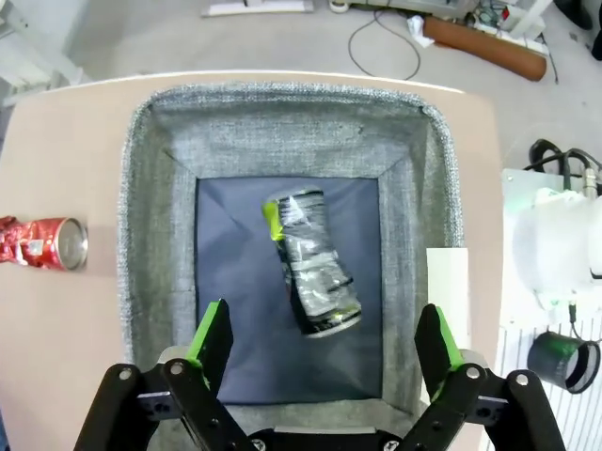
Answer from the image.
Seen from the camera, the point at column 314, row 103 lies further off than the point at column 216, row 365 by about 11.1 centimeters.
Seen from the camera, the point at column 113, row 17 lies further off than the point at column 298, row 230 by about 101.6 centimeters.
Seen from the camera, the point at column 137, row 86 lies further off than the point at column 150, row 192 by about 8.6 centimeters.
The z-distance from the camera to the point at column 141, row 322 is 20.9 centimeters.
